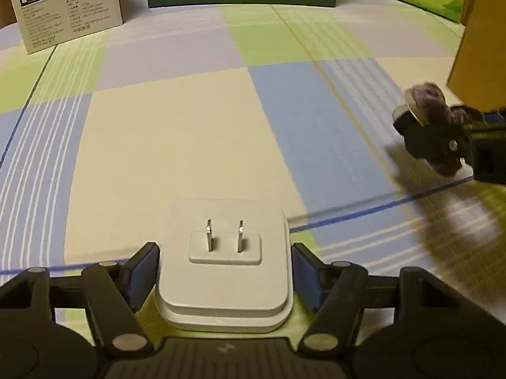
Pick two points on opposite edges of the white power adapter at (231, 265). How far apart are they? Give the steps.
Actual span ≈ 5.3 cm
Endpoints: (159, 265), (290, 266)
Span in pixels = √((290 - 159)² + (266 - 265)²) = 131 px
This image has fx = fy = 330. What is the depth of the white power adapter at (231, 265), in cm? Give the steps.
Depth = focal length · actual span / span in pixels = 330 · 5.3 / 131 = 13.4 cm
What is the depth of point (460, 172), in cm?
20.7
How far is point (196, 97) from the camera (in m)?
0.263
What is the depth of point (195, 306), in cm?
11.6
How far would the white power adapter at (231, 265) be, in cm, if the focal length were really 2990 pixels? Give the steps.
Depth = focal length · actual span / span in pixels = 2990 · 5.3 / 131 = 121.0 cm
